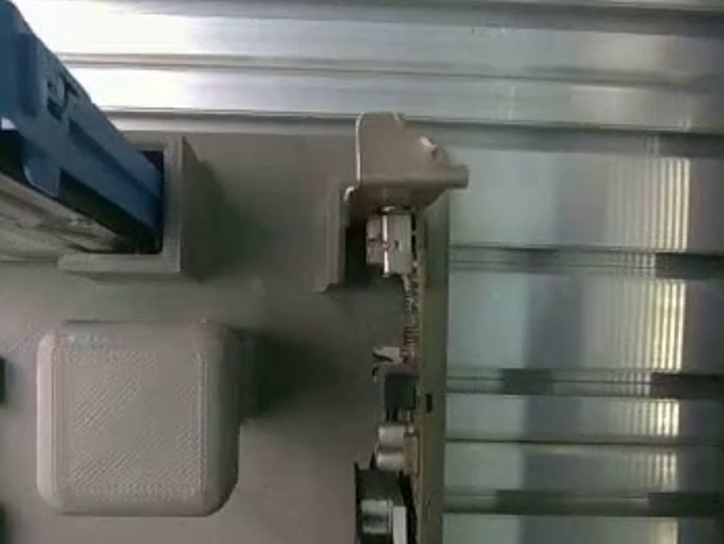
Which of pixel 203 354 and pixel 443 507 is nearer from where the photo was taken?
pixel 203 354

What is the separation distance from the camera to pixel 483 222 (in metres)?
0.270

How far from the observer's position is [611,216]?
0.272 metres

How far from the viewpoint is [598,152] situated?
0.274 m

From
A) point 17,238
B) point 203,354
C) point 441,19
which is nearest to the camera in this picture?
point 203,354

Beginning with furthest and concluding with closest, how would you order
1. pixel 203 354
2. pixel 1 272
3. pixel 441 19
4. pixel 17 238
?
pixel 441 19 → pixel 1 272 → pixel 17 238 → pixel 203 354

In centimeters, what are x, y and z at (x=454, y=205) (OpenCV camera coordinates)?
(3.0, -2.1, 27.0)

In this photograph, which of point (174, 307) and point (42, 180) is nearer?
point (42, 180)

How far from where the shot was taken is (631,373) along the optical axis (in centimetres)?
26.9

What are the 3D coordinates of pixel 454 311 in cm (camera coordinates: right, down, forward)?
(3.0, 1.3, 26.8)

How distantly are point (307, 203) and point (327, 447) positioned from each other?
78 millimetres

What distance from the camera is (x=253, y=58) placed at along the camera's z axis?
271 mm

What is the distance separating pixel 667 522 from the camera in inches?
10.47

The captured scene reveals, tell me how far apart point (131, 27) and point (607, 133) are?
0.158 meters

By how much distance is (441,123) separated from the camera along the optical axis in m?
0.272

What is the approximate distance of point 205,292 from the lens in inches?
10.13

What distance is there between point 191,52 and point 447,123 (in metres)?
0.086

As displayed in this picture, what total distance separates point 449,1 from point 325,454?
0.497ft

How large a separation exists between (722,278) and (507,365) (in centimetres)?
7.7

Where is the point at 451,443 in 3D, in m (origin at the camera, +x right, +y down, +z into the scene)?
(0.030, 0.057, 0.265)

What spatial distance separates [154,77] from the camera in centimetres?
26.9

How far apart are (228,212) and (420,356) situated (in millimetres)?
100

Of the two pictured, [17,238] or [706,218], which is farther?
[706,218]
